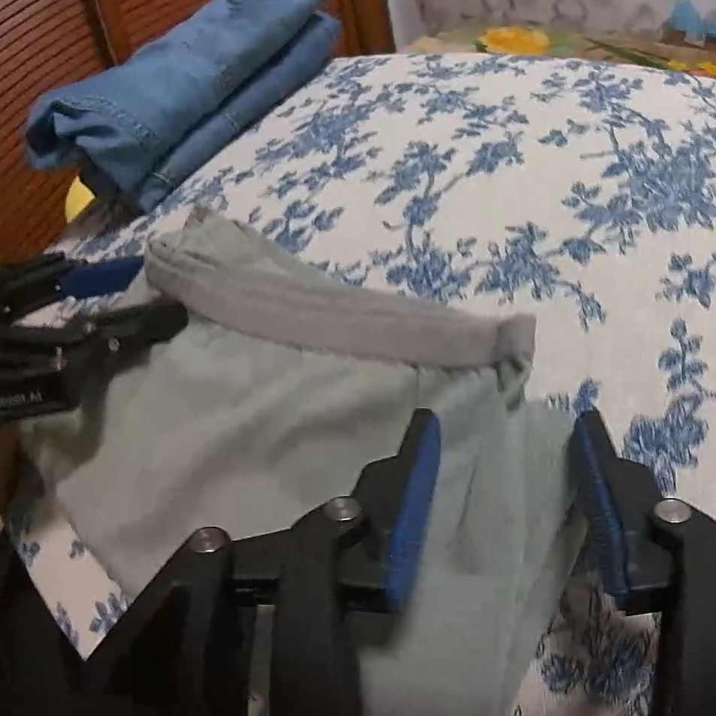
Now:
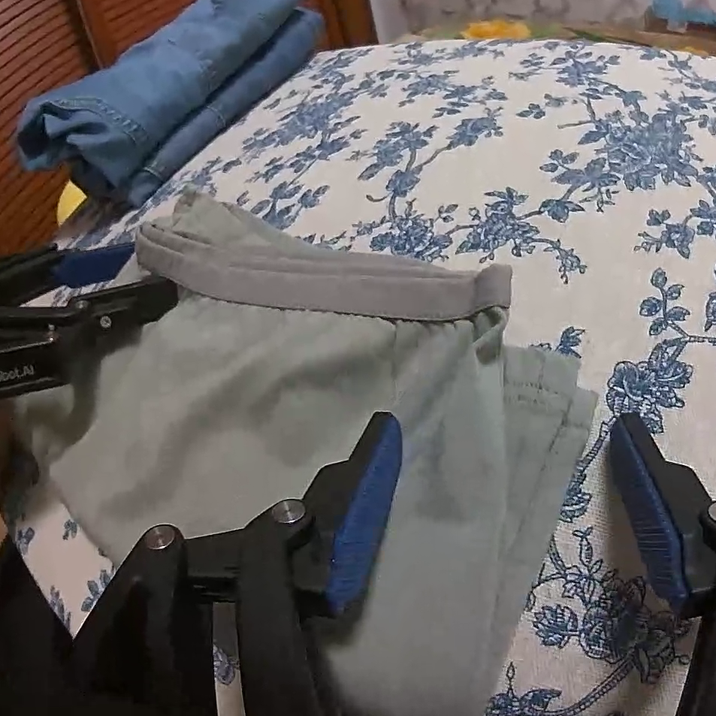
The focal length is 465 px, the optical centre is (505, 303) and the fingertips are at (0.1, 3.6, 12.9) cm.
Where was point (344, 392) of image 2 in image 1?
[360, 437]
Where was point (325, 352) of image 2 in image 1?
[342, 395]
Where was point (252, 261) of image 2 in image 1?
[265, 290]
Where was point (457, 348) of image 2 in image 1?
[480, 397]
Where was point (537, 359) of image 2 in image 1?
[559, 416]
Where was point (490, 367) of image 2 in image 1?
[512, 418]
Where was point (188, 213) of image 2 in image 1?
[198, 229]
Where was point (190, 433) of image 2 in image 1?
[201, 469]
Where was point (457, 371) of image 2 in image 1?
[480, 421]
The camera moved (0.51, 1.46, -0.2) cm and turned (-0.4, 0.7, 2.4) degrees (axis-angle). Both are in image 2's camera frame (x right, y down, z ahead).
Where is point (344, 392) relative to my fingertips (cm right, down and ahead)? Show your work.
In image 1: (360, 437)
Lens distortion: too large to triangulate
Depth ~ 13.2 cm
Right of the camera ~ -4.8 cm
Down from the camera ~ 2.7 cm
From the fingertips = (right, down, depth) - fingertips = (-4.8, 2.7, 13.2) - (0.1, 3.6, 12.9) = (-4.9, -0.9, 0.3) cm
If I closed now, would that point be between the fingertips? maybe
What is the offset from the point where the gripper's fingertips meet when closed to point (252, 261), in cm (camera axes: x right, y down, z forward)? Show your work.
In image 1: (265, 290)
Lens distortion: too large to triangulate
Depth ~ 15.9 cm
Right of the camera ~ -9.7 cm
Down from the camera ~ -1.6 cm
From the fingertips = (right, down, depth) - fingertips = (-9.7, -1.6, 15.9) - (0.1, 3.6, 12.9) = (-9.8, -5.2, 3.0) cm
If I closed now, would that point be between the fingertips? no
